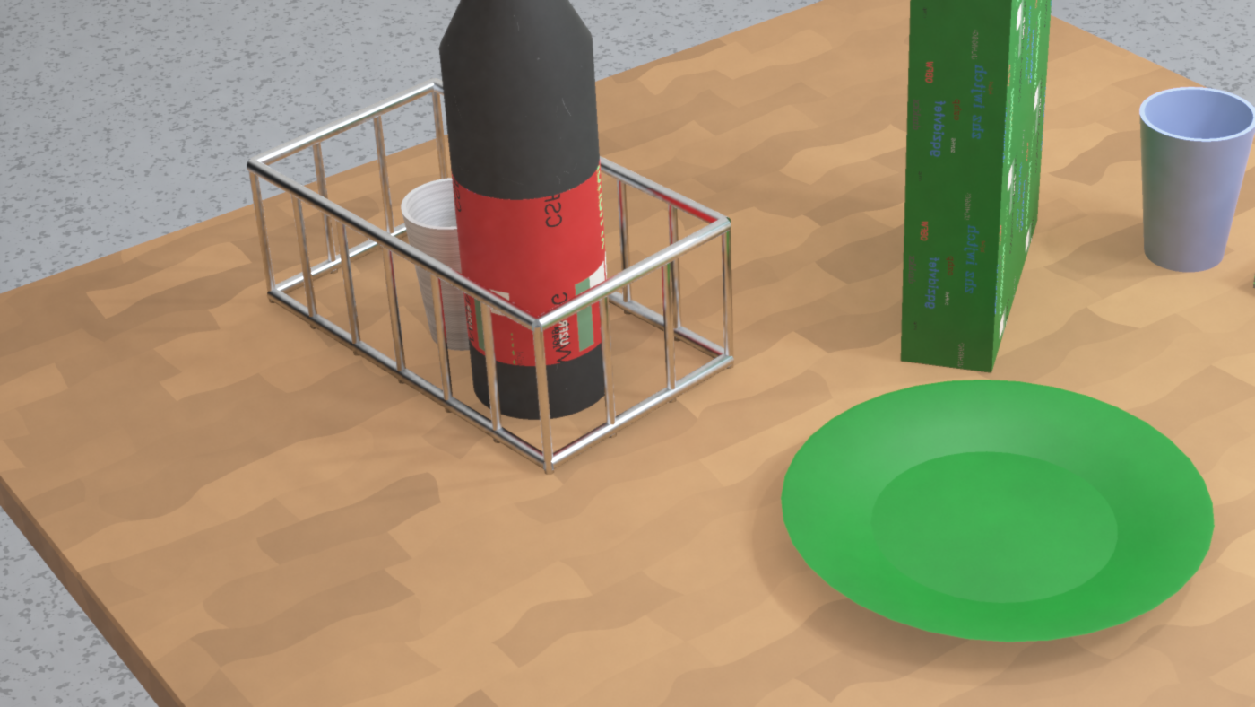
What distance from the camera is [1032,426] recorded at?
1323mm

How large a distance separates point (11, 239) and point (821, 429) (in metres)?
2.021

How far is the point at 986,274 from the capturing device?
135.2 centimetres

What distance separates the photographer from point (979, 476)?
1296mm

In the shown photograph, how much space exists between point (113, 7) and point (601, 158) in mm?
2471

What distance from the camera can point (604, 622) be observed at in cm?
121.0

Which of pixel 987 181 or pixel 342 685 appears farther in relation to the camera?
pixel 987 181

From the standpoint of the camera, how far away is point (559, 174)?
1.282 m

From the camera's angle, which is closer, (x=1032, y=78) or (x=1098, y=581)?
(x=1098, y=581)

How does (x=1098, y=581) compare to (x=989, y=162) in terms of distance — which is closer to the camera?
(x=1098, y=581)

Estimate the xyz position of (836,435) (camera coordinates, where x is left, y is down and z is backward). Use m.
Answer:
(-0.123, 0.048, -1.312)

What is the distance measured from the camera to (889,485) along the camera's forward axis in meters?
1.293

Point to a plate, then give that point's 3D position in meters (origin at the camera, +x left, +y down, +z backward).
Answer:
(997, 510), at (-0.210, 0.089, -1.269)

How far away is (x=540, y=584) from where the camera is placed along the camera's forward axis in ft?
4.066

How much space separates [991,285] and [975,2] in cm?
18.6

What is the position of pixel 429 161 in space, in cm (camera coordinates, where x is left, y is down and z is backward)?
(14.6, -14.1, -165.1)

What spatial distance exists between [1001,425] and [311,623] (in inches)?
16.59

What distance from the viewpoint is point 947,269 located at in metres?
1.358
